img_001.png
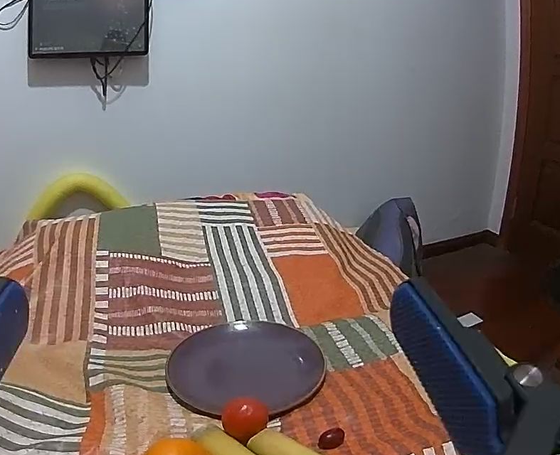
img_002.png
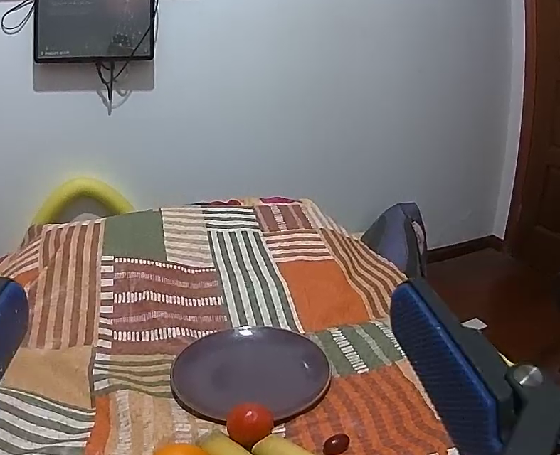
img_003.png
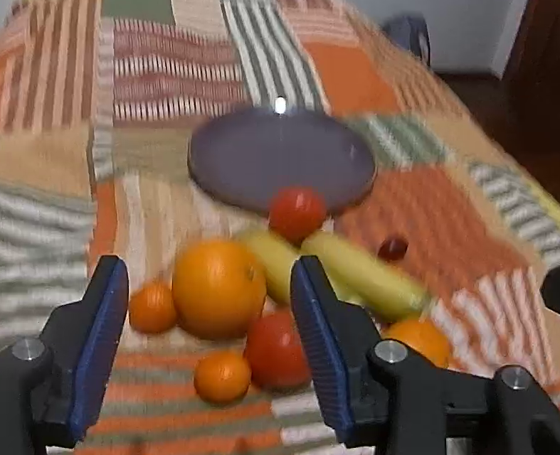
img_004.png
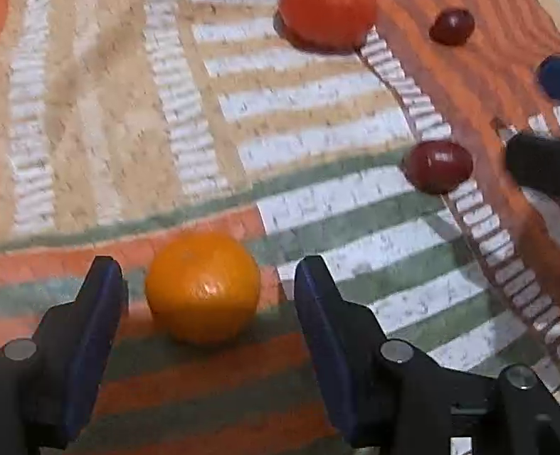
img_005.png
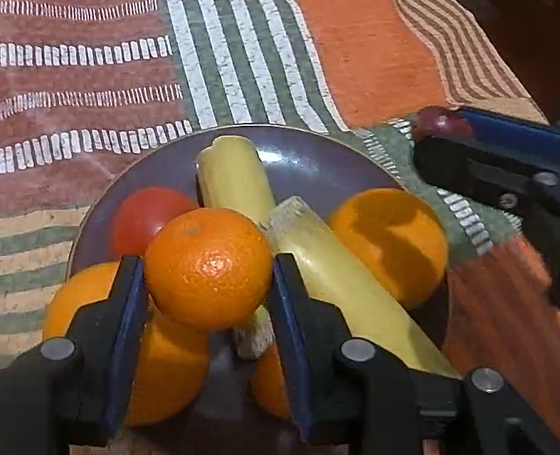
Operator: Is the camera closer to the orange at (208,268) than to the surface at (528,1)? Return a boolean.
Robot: True
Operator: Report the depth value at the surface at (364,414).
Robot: Approx. 0.07 meters.
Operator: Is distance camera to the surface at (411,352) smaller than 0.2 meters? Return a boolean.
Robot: True
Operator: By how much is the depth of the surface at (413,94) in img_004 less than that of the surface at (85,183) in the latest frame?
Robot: 0.05 meters.
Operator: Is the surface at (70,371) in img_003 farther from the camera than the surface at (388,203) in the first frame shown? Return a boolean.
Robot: False
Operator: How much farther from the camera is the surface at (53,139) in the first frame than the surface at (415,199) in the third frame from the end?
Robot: 0.88 meters.
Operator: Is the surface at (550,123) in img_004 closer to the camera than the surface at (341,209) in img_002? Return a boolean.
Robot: True
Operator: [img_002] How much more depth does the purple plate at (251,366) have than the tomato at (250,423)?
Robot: Approx. 0.15 meters.
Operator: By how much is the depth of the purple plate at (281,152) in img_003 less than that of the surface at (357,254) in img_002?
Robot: 0.42 meters.
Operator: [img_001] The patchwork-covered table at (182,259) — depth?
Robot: Approx. 0.73 meters.
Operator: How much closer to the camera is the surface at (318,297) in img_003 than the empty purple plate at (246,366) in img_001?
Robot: 0.43 meters.
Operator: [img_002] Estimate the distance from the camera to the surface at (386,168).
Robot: Approx. 1.87 meters.
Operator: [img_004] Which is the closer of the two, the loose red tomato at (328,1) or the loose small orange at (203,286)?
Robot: The loose small orange.
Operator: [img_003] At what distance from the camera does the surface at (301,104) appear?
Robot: Approx. 0.56 meters.
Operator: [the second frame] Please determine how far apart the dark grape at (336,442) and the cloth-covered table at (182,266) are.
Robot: Approx. 0.42 meters.
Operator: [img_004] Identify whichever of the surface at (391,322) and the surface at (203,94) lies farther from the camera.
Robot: The surface at (203,94).
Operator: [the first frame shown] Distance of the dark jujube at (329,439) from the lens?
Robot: Approx. 0.41 meters.
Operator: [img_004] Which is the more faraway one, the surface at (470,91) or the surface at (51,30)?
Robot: The surface at (470,91).
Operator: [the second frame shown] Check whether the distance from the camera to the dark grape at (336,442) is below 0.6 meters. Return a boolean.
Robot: True
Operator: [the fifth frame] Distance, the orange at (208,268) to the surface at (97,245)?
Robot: Approx. 0.12 meters.
